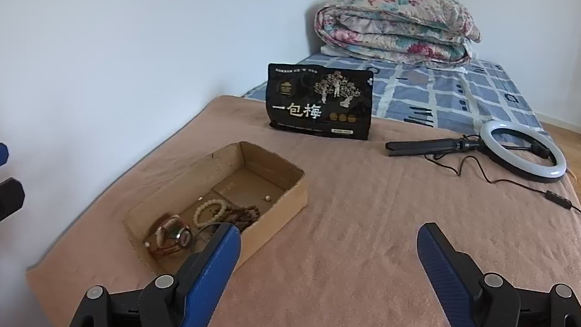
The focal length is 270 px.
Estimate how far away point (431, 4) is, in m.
0.94
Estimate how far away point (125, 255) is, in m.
0.31
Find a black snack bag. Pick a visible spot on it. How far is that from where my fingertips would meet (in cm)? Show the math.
Where the fingertips would meet: pixel (331, 228), depth ≈ 12.9 cm
Black snack bag: pixel (308, 98), depth ≈ 56.7 cm
Ahead = object depth − fingertip depth = 56.7 − 12.9 = 43.8 cm
Right of the fingertips ≈ -4.4 cm
Down from the fingertips ≈ -15.4 cm
Total distance = √(ahead² + right² + down²) = √(43.8² + (-4.4)² + (-15.4)²) = 46.6 cm
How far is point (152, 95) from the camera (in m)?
0.53
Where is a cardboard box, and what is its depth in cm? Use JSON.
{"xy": [243, 173], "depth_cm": 47.7}
